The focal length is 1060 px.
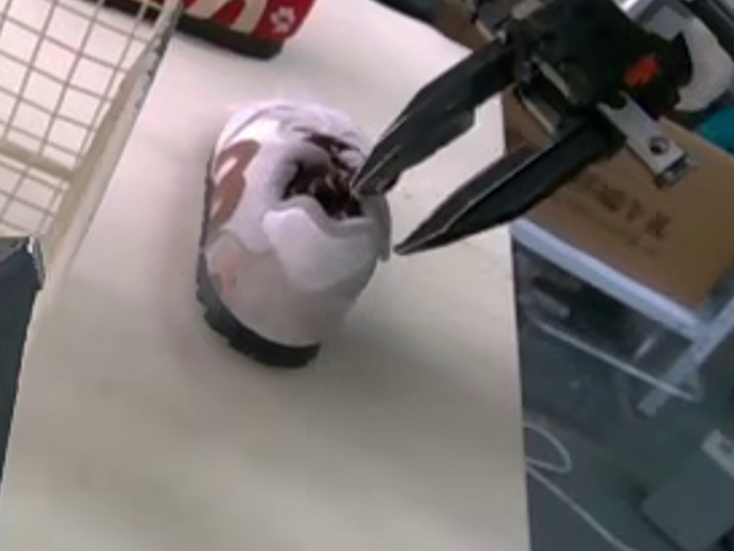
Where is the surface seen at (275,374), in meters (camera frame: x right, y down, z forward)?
(-0.033, 0.035, 0.383)

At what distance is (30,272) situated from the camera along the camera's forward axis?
9.6 centimetres

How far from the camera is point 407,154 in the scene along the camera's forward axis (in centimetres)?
37.8

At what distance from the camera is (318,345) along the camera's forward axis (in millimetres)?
388

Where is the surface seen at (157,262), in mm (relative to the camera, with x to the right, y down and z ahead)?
(-79, -6, 395)

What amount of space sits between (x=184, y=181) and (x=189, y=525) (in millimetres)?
171

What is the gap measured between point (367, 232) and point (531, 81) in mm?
79

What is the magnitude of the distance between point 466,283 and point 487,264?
3.0 cm

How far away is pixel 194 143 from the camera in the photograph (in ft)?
1.536

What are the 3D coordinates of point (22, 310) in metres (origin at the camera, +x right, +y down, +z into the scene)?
(-0.031, 0.003, 0.094)

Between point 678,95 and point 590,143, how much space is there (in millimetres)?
33

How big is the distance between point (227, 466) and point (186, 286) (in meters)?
0.080

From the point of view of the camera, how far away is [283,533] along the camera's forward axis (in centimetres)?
33.2

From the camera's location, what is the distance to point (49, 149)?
1.341 ft

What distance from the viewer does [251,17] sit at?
1.769ft

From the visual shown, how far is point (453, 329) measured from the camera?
0.466 meters

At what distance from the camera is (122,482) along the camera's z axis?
0.314 m

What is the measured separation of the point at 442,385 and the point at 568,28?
0.152 metres

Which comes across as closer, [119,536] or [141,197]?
[119,536]
